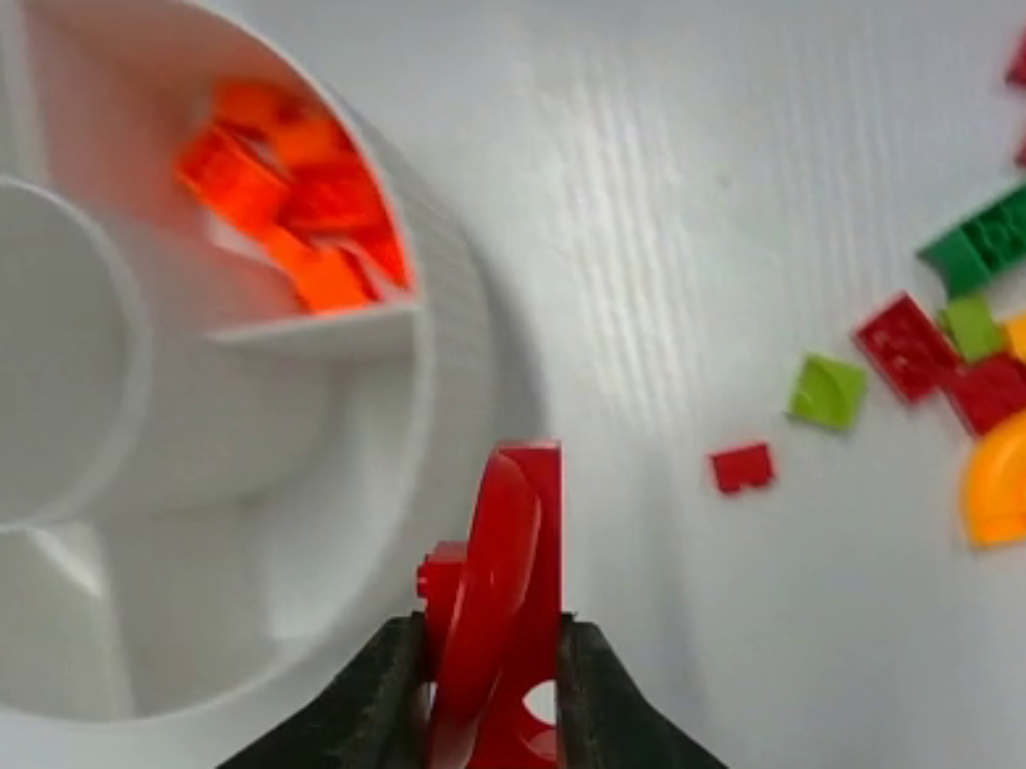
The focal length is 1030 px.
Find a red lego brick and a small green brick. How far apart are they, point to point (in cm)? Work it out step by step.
Red lego brick: pixel (901, 337), depth ~ 25.7 cm
Small green brick: pixel (830, 389), depth ~ 26.1 cm
Difference in the image plane ~ 2.1 cm
Depth difference = 26.1 - 25.7 = 0.4 cm
Distance = sqrt(difference in the image plane**2 + depth difference**2) = sqrt(2.1**2 + 0.4**2) = 2.1 cm
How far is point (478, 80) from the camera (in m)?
0.28
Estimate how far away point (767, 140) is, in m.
0.27
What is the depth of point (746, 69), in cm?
26.4
